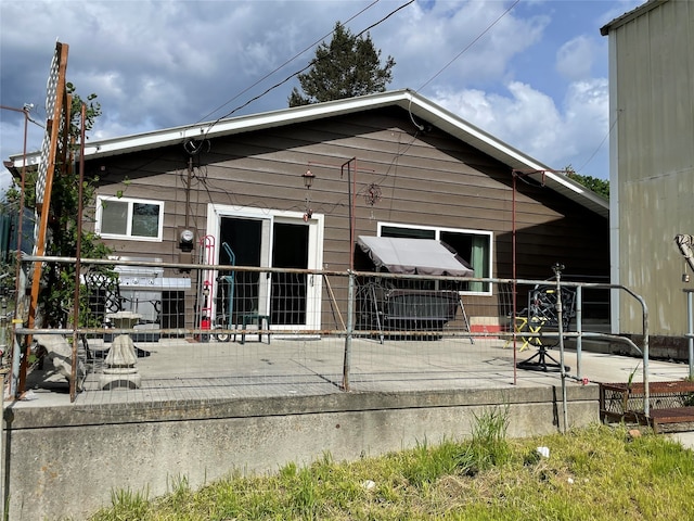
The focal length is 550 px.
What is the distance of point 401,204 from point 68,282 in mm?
5925

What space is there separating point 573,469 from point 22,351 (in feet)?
12.3

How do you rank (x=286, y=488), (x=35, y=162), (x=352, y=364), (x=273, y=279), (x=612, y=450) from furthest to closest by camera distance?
(x=273, y=279) → (x=35, y=162) → (x=352, y=364) → (x=612, y=450) → (x=286, y=488)

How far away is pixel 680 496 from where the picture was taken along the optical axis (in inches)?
137

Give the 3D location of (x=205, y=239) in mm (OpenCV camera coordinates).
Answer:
(-2054, -307, 7957)

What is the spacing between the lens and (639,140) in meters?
8.26

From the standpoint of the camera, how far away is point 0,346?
4559 mm

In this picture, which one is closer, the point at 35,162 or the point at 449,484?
the point at 449,484

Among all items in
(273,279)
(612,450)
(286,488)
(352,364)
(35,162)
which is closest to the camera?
(286,488)

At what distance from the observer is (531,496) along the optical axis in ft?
11.4

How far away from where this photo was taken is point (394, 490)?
11.3 feet

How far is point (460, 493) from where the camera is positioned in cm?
352

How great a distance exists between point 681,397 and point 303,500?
3.93 metres

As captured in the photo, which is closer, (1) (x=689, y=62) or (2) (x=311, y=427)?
(2) (x=311, y=427)

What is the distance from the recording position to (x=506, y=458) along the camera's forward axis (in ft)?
12.7

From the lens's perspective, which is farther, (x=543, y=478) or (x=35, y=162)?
(x=35, y=162)

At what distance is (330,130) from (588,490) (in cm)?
670

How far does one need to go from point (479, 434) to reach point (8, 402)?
3.09 metres

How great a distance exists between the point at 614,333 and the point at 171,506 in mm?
7073

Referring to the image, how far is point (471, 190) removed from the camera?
9.91 m

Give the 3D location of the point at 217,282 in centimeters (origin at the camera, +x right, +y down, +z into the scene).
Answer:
(-183, 31, 773)

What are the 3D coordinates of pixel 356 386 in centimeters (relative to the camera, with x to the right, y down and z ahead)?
(7, 95, 412)

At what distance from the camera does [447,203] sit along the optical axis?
31.8ft
